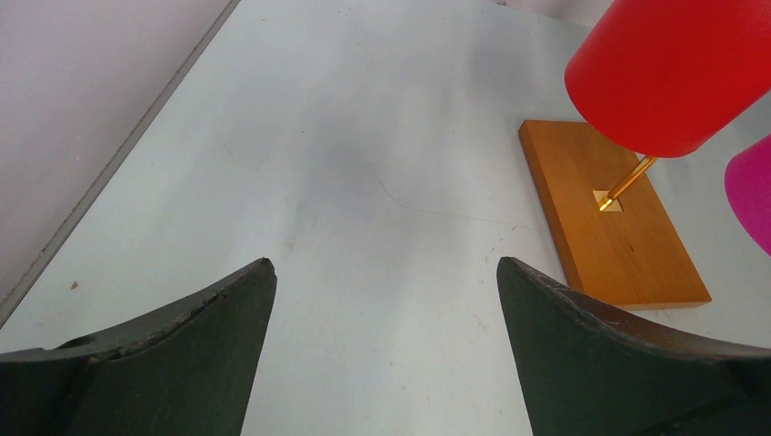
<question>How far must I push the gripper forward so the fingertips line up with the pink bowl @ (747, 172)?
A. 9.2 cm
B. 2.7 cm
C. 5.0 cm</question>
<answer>C.</answer>
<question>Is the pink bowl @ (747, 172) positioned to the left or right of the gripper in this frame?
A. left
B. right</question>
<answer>B.</answer>
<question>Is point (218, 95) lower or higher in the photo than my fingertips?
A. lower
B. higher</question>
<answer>B.</answer>
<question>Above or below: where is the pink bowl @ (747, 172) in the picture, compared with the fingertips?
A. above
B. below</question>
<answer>A.</answer>
